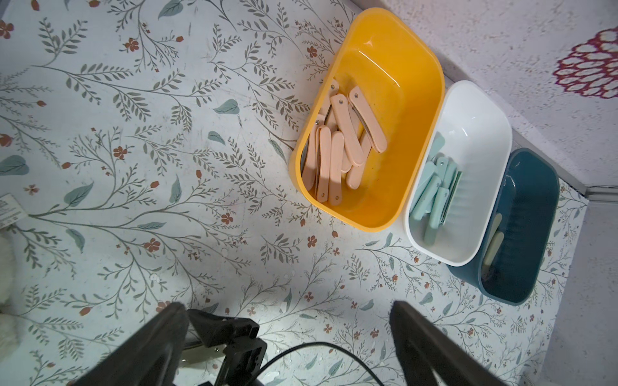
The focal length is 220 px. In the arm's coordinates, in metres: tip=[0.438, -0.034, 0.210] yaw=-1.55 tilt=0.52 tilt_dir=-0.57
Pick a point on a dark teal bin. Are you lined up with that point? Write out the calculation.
Dark teal bin: pixel (468, 278)
Going straight down, the gripper lands at: (248, 225)
Gap right in the picture ≈ 0.358 m
Gap up in the picture ≈ -0.100 m
Picture right, in the arm's axes = (cos(yaw), sin(yaw)) = (cos(-1.55), sin(-1.55)) = (0.021, -1.000)
Picture up, in the arm's axes = (-sin(yaw), cos(yaw)) = (1.000, 0.021)
Move = gap right × picture right + gap up × picture up = 0.358 × (0.021, -1.000) + (-0.100) × (1.000, 0.021) = (-0.092, -0.360) m
New position = tip + move = (0.438, -0.034) + (-0.092, -0.360) = (0.346, -0.394) m
Distance to move = √((-0.092)² + (-0.360)²) = 0.372 m
Lined up (within 0.02 m)? 0.372 ≥ 0.02, so no
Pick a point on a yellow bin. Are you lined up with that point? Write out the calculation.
Yellow bin: pixel (401, 76)
Going straight down, the gripper lands at: (248, 225)
Gap right in the picture ≈ 0.232 m
Gap up in the picture ≈ 0.204 m
Picture right, in the arm's axes = (cos(yaw), sin(yaw)) = (cos(-1.55), sin(-1.55)) = (0.021, -1.000)
Picture up, in the arm's axes = (-sin(yaw), cos(yaw)) = (1.000, 0.021)
Move = gap right × picture right + gap up × picture up = 0.232 × (0.021, -1.000) + 0.204 × (1.000, 0.021) = (0.209, -0.228) m
New position = tip + move = (0.438, -0.034) + (0.209, -0.228) = (0.647, -0.262) m
Distance to move = √(0.209² + (-0.228)²) = 0.309 m
Lined up (within 0.02 m)? 0.309 ≥ 0.02, so no
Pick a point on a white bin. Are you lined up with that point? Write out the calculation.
White bin: pixel (479, 111)
Going straight down, the gripper lands at: (248, 225)
Gap right in the picture ≈ 0.366 m
Gap up in the picture ≈ 0.159 m
Picture right, in the arm's axes = (cos(yaw), sin(yaw)) = (cos(-1.55), sin(-1.55)) = (0.021, -1.000)
Picture up, in the arm's axes = (-sin(yaw), cos(yaw)) = (1.000, 0.021)
Move = gap right × picture right + gap up × picture up = 0.366 × (0.021, -1.000) + 0.159 × (1.000, 0.021) = (0.167, -0.363) m
New position = tip + move = (0.438, -0.034) + (0.167, -0.363) = (0.605, -0.397) m
Distance to move = √(0.167² + (-0.363)²) = 0.400 m
Lined up (within 0.02 m)? 0.400 ≥ 0.02, so no
